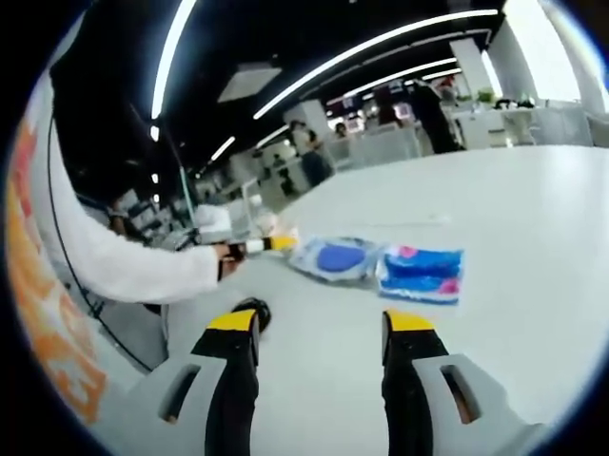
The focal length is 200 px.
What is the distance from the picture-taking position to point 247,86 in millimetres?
2804

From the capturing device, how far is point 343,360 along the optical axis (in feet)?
0.685

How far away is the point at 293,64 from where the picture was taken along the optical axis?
298.9 centimetres

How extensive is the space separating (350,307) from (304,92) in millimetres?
5070

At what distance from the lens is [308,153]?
3.656 m

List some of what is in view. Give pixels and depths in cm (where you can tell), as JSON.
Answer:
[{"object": "blue-and-pink packet", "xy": [422, 273], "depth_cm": 26.2}, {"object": "white sleeve", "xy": [124, 256]}, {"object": "blue-and-white packet", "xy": [333, 256], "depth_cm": 41.1}]

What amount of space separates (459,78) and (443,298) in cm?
599.2

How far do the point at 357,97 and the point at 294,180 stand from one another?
234.9cm

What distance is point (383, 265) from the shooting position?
0.302m

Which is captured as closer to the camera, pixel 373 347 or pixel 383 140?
pixel 373 347

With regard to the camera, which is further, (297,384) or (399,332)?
(297,384)

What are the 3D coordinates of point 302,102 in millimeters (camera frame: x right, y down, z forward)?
(-321, -2922, 4234)

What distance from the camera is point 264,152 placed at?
15.188 ft

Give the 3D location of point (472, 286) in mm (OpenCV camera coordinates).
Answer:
(219, 89, 208)

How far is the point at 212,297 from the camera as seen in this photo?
1.568ft

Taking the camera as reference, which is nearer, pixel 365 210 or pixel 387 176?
pixel 365 210

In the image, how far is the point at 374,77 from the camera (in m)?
4.045

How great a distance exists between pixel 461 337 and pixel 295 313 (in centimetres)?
26.3
